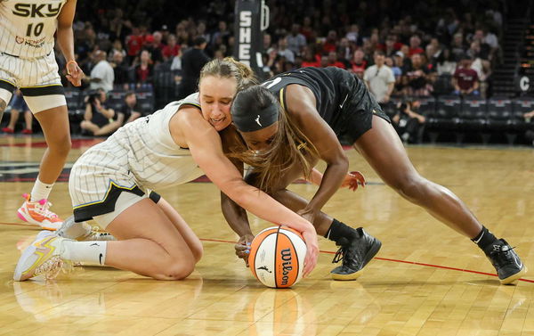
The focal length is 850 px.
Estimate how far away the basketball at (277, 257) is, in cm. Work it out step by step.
Edge pixels: (277, 225), (277, 288)
True size ≈ 28.9 cm
Apparent size = 288 - 225 = 63 px
Distance from the camera = focal length × true size / apparent size = 850 × 28.9 / 63 = 389.9 cm
